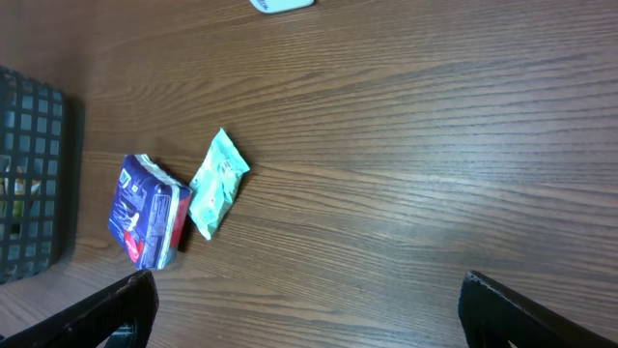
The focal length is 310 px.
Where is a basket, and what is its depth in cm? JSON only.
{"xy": [37, 154], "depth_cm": 53.7}
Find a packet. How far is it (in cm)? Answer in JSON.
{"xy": [215, 182], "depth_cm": 42.0}
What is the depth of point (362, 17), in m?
0.376
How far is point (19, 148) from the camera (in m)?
0.512
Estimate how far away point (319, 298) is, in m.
0.371
